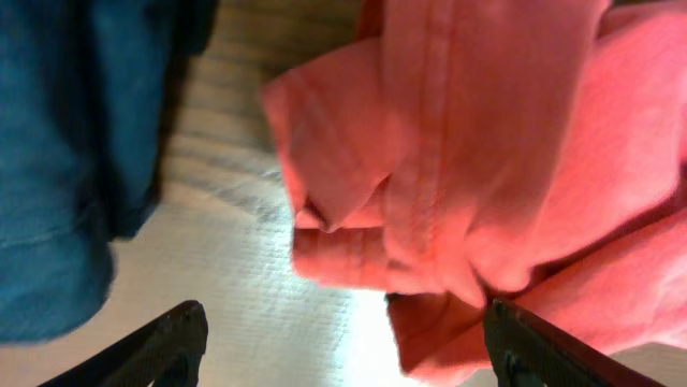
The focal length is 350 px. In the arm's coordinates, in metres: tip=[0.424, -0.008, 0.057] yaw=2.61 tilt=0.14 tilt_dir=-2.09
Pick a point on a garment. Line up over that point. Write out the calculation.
Garment: pixel (87, 48)
Where the gripper would land: (344, 248)
Error right in the picture ~ -0.071 m
Error up in the picture ~ 0.069 m
Picture right, in the arm's axes = (cos(yaw), sin(yaw)) = (cos(2.61), sin(2.61)) = (-0.862, 0.507)
Picture up, in the arm's axes = (-sin(yaw), cos(yaw)) = (-0.507, -0.862)
Move = error right * picture right + error up * picture up = -0.071 * (-0.862, 0.507) + 0.069 * (-0.507, -0.862) = (0.026, -0.095) m
Goal = tip + move = (0.424, -0.008) + (0.026, -0.095) = (0.450, -0.103) m
Distance to move = sqrt(0.026**2 + (-0.095)**2) = 0.098 m
Lined up to begin with (within 0.02 m)? 0.098 >= 0.02, so no
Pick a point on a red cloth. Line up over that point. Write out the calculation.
Red cloth: pixel (480, 133)
Where the gripper would land: (344, 248)
Error right in the picture ~ 0.038 m
Error up in the picture ~ 0.047 m
Picture right, in the arm's axes = (cos(yaw), sin(yaw)) = (cos(2.61), sin(2.61)) = (-0.862, 0.507)
Picture up, in the arm's axes = (-sin(yaw), cos(yaw)) = (-0.507, -0.862)
Move = error right * picture right + error up * picture up = 0.038 * (-0.862, 0.507) + 0.047 * (-0.507, -0.862) = (-0.057, -0.021) m
Goal = tip + move = (0.424, -0.008) + (-0.057, -0.021) = (0.367, -0.029) m
Distance to move = sqrt((-0.057)**2 + (-0.021)**2) = 0.061 m
Lined up to begin with (within 0.02 m)? 0.061 >= 0.02, so no
